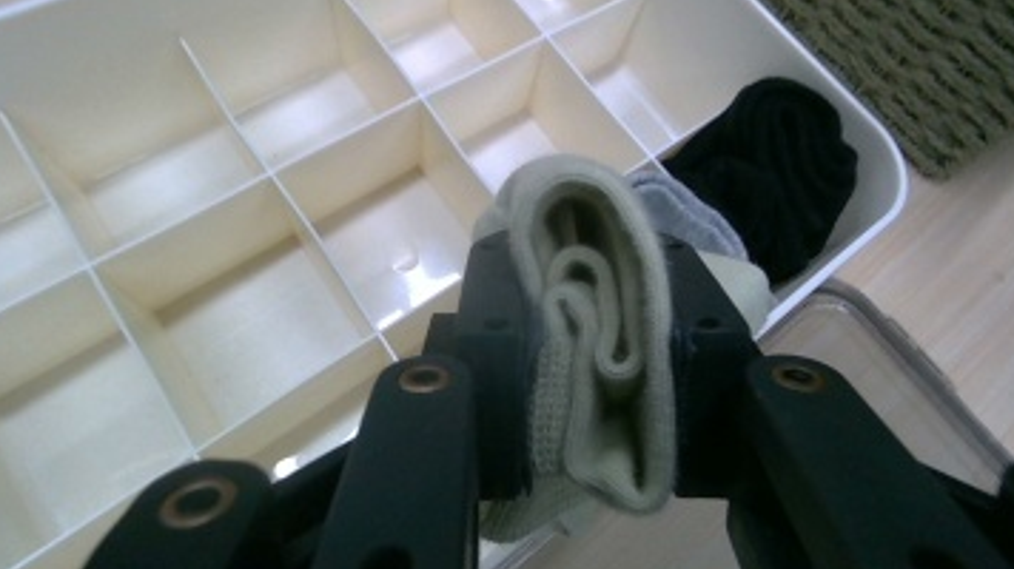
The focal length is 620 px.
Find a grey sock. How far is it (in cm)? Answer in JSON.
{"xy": [685, 214], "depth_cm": 19.5}
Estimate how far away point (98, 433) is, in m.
0.201
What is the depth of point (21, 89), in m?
0.188
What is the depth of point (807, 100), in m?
0.218
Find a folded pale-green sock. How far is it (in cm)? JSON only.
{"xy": [596, 328], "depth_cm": 8.8}
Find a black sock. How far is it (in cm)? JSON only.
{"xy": [776, 180], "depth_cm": 20.8}
